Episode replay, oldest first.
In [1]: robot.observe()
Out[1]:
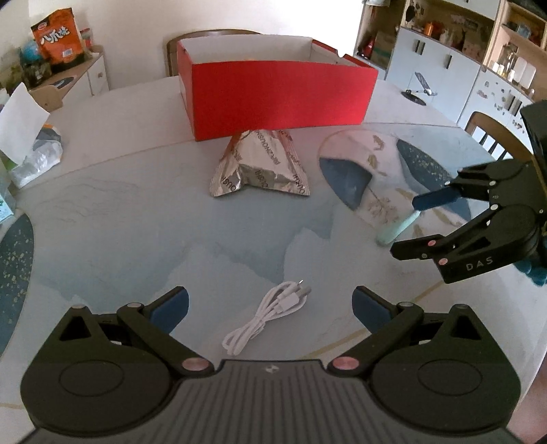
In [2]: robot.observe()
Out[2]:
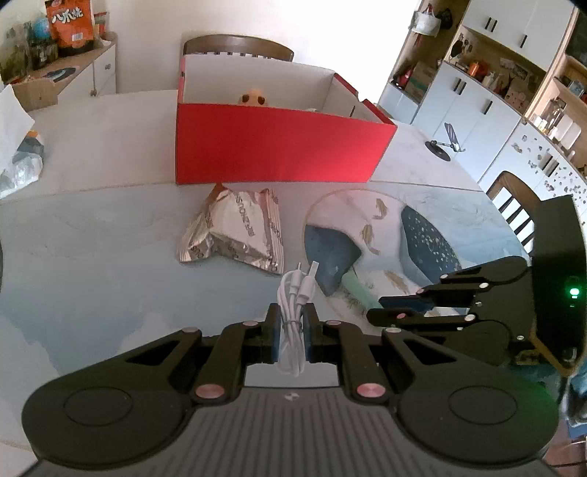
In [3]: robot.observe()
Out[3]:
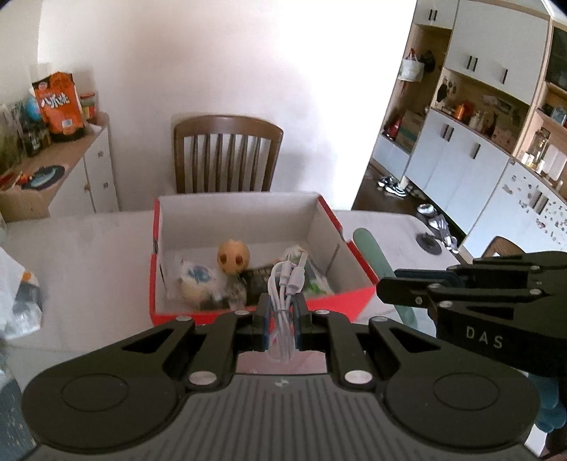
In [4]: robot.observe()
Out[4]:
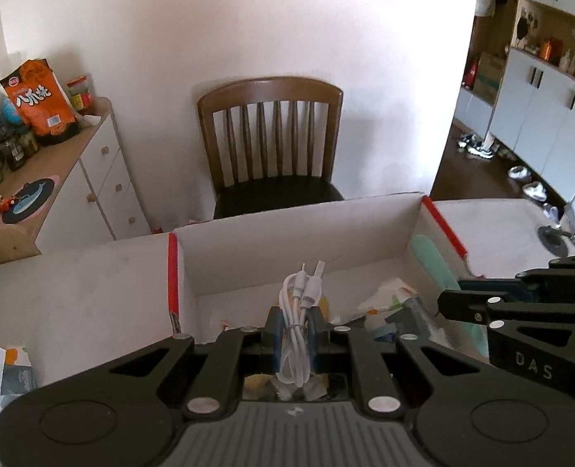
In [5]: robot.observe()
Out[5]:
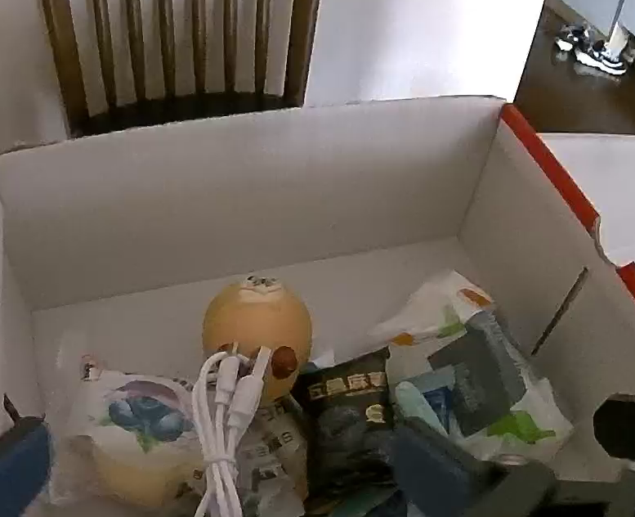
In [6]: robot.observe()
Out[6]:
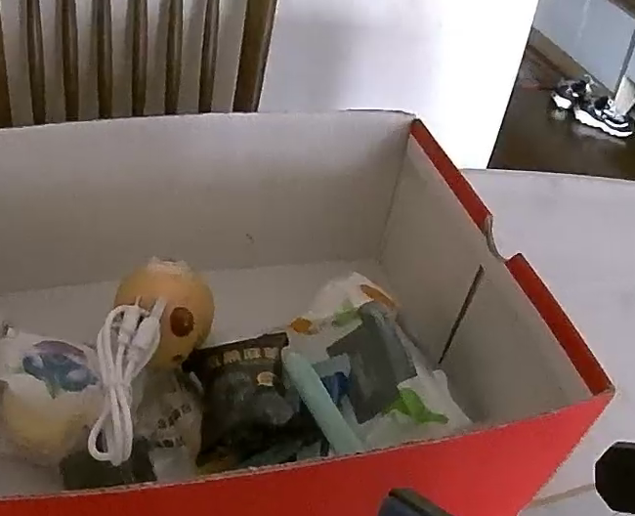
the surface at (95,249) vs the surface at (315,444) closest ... surface at (315,444)
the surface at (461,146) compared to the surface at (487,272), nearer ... surface at (487,272)
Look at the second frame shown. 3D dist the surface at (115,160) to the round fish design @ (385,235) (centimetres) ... 38
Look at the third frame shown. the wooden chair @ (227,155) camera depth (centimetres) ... 111
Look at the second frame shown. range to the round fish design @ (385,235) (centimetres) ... 34
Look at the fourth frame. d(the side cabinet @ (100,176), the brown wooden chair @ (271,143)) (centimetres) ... 57
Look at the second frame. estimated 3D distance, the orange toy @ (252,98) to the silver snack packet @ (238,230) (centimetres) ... 21
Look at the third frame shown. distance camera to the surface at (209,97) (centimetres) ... 93
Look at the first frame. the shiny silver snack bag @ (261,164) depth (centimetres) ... 25
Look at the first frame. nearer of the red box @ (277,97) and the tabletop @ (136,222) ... tabletop
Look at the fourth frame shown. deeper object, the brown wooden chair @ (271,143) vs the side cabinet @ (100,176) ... brown wooden chair
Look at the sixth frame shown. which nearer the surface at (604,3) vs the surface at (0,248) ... surface at (0,248)
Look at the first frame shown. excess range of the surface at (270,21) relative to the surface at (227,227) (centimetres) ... 69
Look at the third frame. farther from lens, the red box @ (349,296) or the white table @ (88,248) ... white table
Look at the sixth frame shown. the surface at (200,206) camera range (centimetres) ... 41
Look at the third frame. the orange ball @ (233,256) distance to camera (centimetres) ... 35
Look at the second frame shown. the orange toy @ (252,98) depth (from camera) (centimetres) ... 34
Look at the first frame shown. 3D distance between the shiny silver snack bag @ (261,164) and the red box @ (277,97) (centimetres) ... 12
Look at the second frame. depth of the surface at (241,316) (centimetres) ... 23
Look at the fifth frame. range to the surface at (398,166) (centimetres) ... 33
